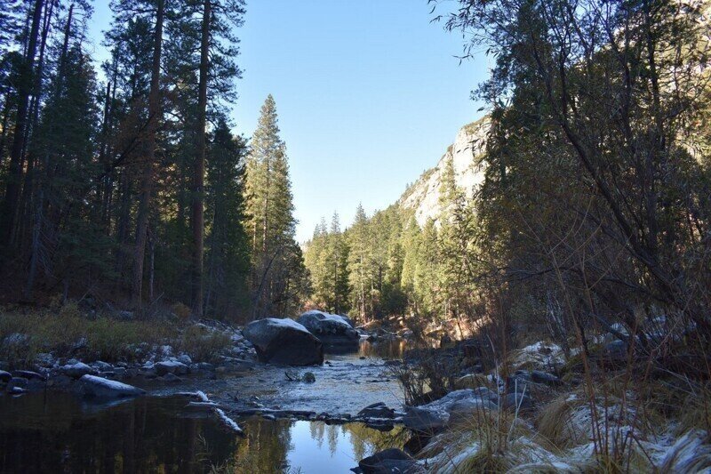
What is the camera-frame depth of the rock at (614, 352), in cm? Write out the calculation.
Opposite edges: (603, 351), (628, 351)
Real size parallel to the image plane ≈ 27.1 cm
Size in pixels = 628 - 603 = 25 px
Focal length ≈ 480 px
Depth = focal length * real size / size in pixels = 480 * 27.1 / 25 = 520.3 cm
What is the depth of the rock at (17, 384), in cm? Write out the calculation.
Opposite edges: (5, 385), (27, 385)
Real size parallel to the image plane ≈ 35.6 cm
Size in pixels = 27 - 5 = 22 px
Depth = focal length * real size / size in pixels = 480 * 35.6 / 22 = 776.7 cm
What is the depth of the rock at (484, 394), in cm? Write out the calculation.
Opposite edges: (474, 390), (497, 397)
Real size parallel to the image plane ≈ 29.1 cm
Size in pixels = sqrt((497 - 474)^2 + (397 - 390)^2) = 24 px
Depth = focal length * real size / size in pixels = 480 * 29.1 / 24 = 582.0 cm
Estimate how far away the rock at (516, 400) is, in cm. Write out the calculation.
Opposite edges: (502, 399), (533, 403)
Real size parallel to the image plane ≈ 34.4 cm
Size in pixels = sqrt((533 - 502)^2 + (403 - 399)^2) = 31 px
Depth = focal length * real size / size in pixels = 480 * 34.4 / 31 = 532.6 cm
